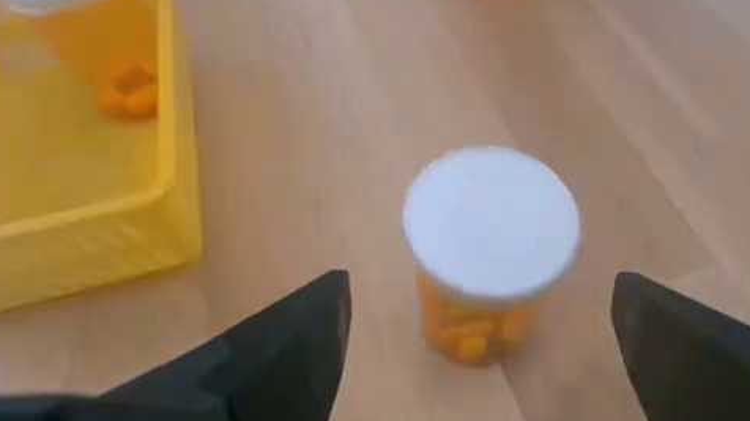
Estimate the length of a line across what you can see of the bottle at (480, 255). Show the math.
Physical span ~ 4.2 cm
Edge pixels: (416, 268), (580, 236)
Span in pixels = sqrt((580 - 416)**2 + (268 - 236)**2) = 167 px
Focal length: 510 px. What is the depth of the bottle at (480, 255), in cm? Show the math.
Depth = focal length * physical span / span in pixels = 510 * 4.2 / 167 = 12.8 cm
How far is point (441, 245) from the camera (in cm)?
12.7
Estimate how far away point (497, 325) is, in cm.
14.4
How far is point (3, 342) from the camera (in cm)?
17.9
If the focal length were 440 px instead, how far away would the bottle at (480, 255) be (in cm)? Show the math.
Depth = focal length * physical span / span in pixels = 440 * 4.2 / 167 = 11.1 cm
